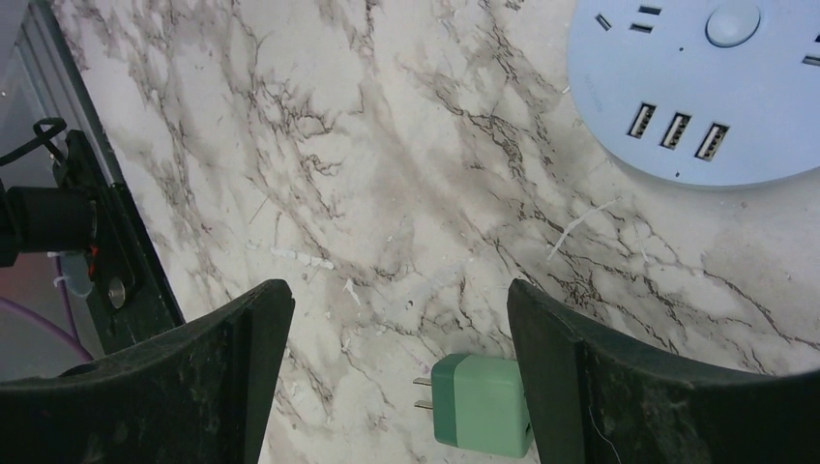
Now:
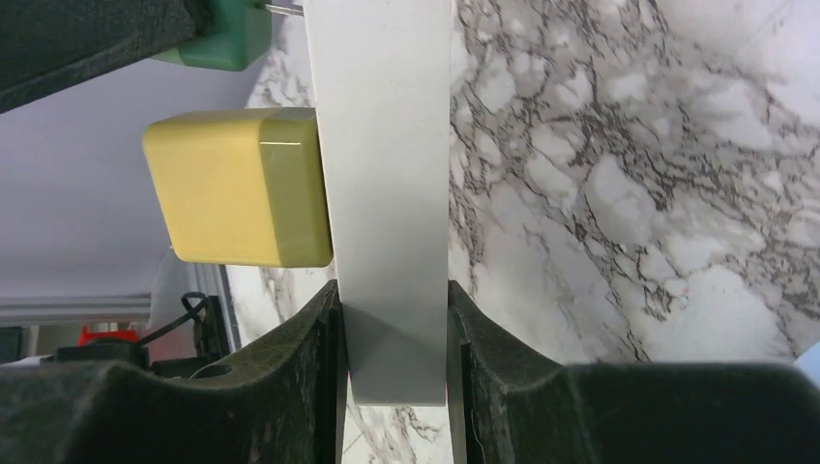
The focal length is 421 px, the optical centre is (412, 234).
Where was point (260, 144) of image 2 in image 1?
out of view
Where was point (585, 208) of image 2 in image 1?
out of view
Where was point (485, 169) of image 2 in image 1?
out of view
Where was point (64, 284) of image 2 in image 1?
out of view
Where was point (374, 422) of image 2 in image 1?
[285, 182]
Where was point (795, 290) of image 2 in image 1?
out of view
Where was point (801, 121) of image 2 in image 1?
out of view
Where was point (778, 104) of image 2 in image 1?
out of view
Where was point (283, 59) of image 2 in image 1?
out of view
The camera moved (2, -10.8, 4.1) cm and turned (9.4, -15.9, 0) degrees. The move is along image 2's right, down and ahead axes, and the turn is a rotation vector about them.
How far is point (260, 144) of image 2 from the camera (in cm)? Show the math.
Match in image 1: out of view, so can't triangulate
Depth ≈ 10.6 cm
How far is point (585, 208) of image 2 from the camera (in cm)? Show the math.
Match in image 1: out of view, so can't triangulate
Depth ≈ 17.9 cm
